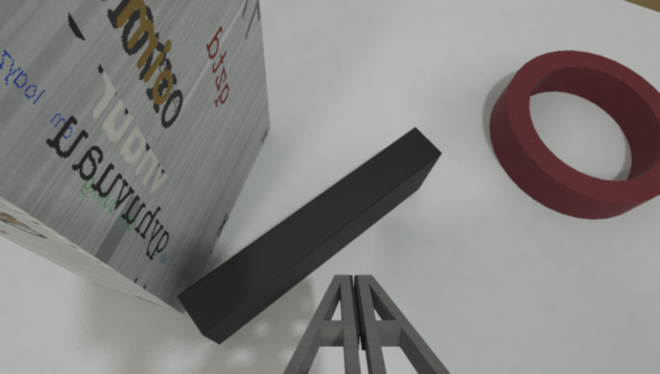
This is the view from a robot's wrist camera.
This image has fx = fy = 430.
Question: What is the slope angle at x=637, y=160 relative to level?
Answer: Around 90°

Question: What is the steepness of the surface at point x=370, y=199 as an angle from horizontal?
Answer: Around 1°

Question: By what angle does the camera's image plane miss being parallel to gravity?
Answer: Around 65°

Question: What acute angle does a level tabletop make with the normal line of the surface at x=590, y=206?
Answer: Around 0°

